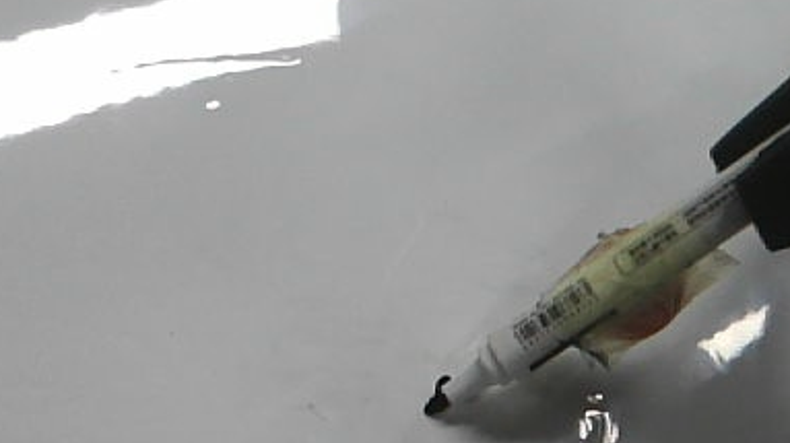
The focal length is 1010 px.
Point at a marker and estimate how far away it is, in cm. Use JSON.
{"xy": [634, 264], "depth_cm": 25.7}
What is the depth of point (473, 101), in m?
0.323
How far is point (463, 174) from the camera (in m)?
0.313
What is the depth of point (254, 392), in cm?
26.4
